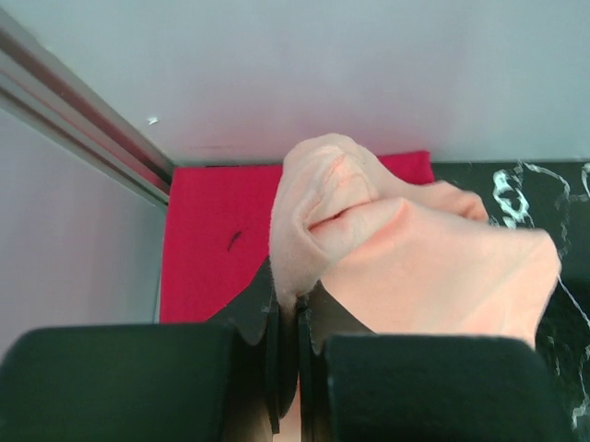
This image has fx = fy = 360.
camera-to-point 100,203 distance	269mm.
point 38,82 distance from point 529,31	258mm.
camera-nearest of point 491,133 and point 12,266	Point 12,266.
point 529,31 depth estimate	176mm.
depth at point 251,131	274mm.
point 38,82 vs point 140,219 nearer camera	Point 38,82.
